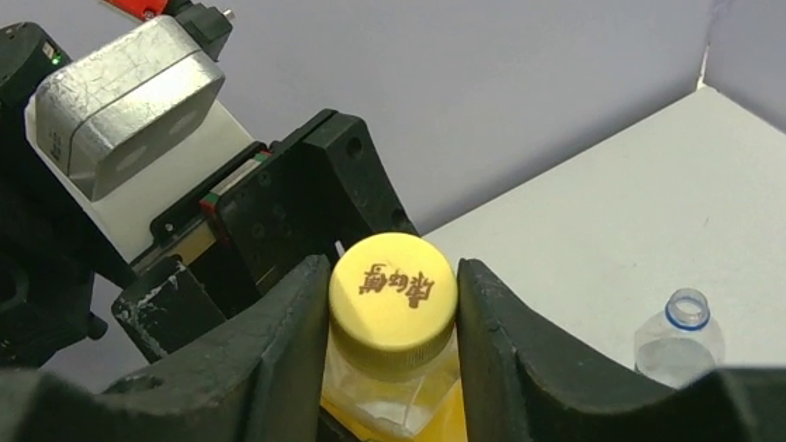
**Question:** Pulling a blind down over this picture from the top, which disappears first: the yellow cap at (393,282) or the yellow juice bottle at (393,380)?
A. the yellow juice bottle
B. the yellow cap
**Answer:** B

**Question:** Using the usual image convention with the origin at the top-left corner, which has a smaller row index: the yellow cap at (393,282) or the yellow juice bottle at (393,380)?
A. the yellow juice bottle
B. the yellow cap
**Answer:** B

